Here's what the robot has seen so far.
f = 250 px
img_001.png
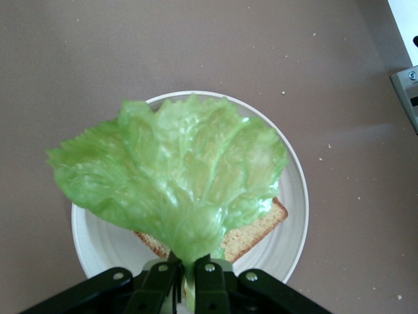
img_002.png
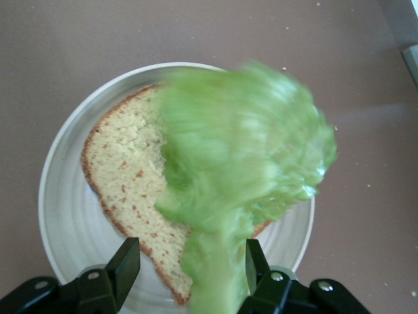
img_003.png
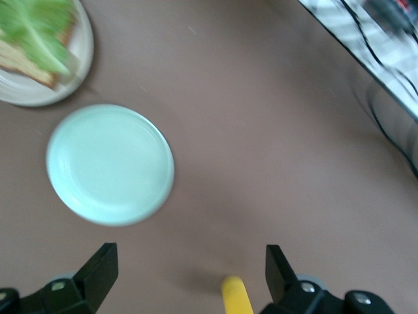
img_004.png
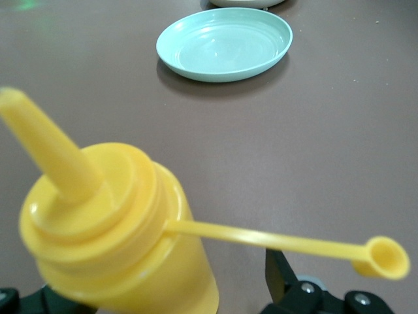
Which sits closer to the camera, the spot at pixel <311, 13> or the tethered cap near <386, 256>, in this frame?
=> The tethered cap near <386, 256>.
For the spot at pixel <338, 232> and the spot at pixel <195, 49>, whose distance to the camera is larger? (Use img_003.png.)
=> The spot at pixel <338, 232>.
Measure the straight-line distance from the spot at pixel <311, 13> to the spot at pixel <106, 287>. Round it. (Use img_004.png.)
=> 21 inches.
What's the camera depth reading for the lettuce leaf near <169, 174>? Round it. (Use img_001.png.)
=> 5 inches.
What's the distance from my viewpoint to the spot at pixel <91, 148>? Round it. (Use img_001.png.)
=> 5 inches.
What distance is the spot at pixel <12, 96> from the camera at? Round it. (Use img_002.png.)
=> 7 inches.
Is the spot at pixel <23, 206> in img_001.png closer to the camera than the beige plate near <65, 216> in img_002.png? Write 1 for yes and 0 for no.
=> 0
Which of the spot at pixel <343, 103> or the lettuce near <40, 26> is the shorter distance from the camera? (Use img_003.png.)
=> The lettuce near <40, 26>.
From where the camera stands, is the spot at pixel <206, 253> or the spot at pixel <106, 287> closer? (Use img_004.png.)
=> The spot at pixel <106, 287>.
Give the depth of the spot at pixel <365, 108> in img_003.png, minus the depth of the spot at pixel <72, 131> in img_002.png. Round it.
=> 12 inches.
